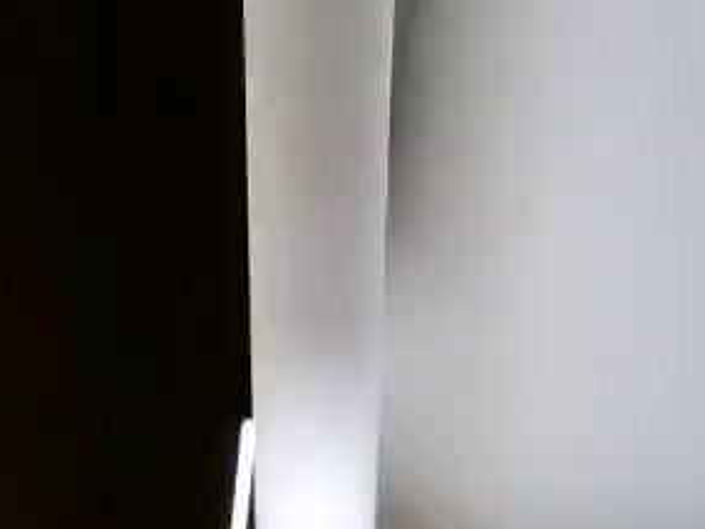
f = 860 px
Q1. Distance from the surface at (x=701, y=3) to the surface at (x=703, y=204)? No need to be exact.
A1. approx. 0.02 meters

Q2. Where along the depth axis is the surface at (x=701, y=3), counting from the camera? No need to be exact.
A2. approx. 0.11 meters

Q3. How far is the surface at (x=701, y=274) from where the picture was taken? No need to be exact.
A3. approx. 0.11 meters

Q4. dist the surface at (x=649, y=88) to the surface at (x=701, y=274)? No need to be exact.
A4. approx. 0.02 meters

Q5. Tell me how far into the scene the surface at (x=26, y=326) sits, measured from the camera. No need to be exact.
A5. approx. 0.12 meters

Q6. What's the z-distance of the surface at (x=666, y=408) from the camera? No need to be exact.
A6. approx. 0.12 meters

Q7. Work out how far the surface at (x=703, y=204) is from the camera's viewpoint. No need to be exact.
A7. approx. 0.11 meters

